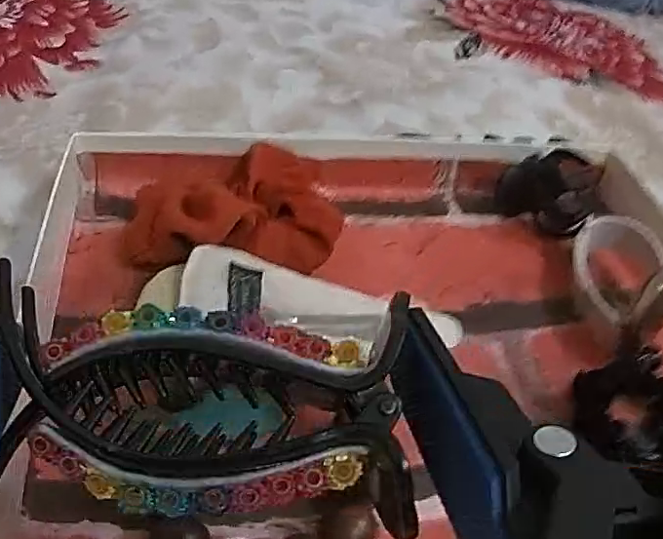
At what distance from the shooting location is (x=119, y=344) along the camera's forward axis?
9.6 centimetres

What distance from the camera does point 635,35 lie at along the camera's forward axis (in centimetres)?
64.0

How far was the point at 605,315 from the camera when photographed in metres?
0.265

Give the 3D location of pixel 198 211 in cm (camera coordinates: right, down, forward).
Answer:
(-5.1, -2.2, 22.8)

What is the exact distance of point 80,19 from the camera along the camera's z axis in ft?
1.520

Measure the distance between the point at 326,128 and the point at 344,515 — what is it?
0.256 metres

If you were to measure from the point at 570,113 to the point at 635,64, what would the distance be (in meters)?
0.195

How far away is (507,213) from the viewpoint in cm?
33.7

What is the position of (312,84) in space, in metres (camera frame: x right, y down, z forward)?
(-0.012, -0.131, 0.416)

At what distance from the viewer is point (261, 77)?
415 mm

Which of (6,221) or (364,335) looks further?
(6,221)

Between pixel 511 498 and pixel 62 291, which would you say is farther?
pixel 62 291

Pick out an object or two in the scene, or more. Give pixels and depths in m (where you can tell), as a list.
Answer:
- white tray (52, 236): 0.237 m
- black scrunchie (634, 405): 0.252 m
- black banana hair clip (204, 413): 0.104 m
- clear ring (612, 268)

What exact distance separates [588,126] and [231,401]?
16.46 inches

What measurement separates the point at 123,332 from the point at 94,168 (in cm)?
21.9

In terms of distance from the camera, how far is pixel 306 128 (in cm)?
37.4

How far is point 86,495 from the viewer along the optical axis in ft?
0.609

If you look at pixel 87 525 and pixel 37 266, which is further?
pixel 37 266
